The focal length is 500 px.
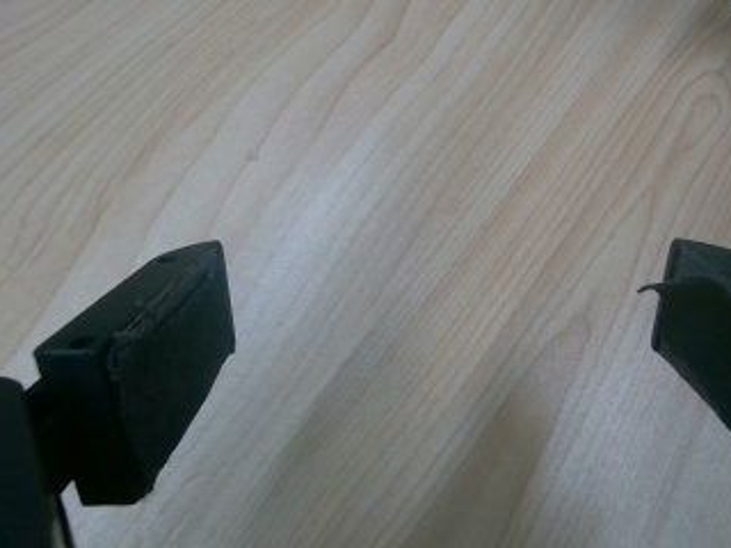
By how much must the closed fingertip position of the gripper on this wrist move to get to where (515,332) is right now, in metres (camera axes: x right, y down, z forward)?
(0.022, 0.014, 0.024)

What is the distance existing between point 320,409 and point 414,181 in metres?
0.075

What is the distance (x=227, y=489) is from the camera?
12.0cm

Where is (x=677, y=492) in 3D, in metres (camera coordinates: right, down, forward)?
(0.077, 0.054, 0.115)

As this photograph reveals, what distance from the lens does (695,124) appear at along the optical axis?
0.164m

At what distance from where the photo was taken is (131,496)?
68 millimetres

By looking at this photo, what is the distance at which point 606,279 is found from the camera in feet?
0.458

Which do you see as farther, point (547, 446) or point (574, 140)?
point (574, 140)

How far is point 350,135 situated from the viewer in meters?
0.165

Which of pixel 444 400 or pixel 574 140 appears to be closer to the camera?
pixel 444 400

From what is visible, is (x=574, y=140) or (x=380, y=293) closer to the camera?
(x=380, y=293)

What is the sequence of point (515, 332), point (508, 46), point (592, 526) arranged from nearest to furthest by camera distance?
1. point (592, 526)
2. point (515, 332)
3. point (508, 46)

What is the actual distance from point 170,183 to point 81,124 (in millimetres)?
40

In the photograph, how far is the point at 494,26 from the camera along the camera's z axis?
187mm

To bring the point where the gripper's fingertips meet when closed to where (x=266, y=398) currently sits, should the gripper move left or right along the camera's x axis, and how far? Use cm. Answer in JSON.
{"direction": "left", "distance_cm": 4.5}

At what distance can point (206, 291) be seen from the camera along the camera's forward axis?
0.089 m

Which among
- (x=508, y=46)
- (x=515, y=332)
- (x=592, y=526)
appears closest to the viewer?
(x=592, y=526)

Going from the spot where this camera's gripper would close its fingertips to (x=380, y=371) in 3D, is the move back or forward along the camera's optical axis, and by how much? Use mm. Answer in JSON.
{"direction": "forward", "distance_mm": 21}

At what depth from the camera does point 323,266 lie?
0.475ft

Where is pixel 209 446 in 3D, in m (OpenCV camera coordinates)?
(-0.038, 0.042, 0.125)

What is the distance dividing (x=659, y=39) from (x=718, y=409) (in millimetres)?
167

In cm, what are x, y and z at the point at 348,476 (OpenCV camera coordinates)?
(-0.4, 4.9, 12.0)

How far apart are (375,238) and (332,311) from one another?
0.085 ft

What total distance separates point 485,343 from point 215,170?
99 mm

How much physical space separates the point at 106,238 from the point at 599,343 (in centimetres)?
14.4

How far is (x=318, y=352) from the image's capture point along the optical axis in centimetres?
13.4

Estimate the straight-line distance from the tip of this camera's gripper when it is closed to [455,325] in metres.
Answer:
0.029
